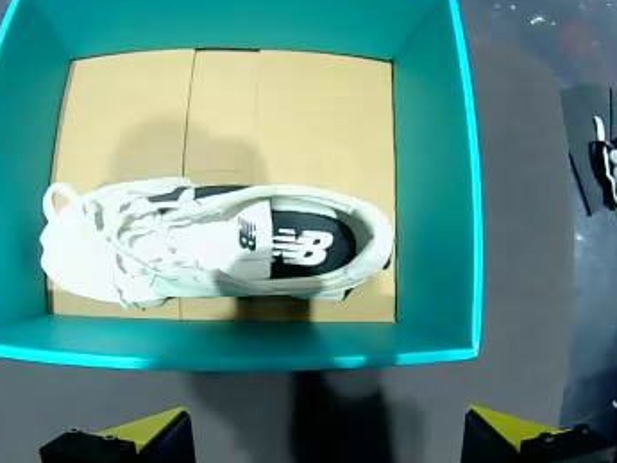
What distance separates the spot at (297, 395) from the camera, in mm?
Around 347 mm.

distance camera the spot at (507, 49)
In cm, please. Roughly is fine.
Around 44 cm.

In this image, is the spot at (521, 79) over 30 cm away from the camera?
Yes.

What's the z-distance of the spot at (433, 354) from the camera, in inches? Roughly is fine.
Around 9 in.

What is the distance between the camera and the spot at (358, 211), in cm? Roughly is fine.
Around 25 cm.

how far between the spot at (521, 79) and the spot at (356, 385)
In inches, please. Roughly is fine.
Around 18 in.

